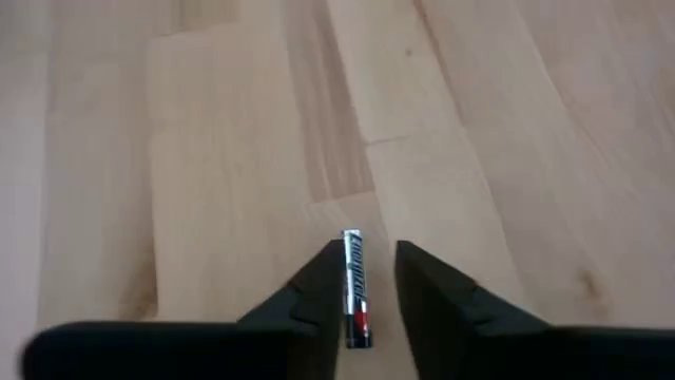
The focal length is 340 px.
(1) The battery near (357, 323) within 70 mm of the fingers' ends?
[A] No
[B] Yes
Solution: [B] Yes
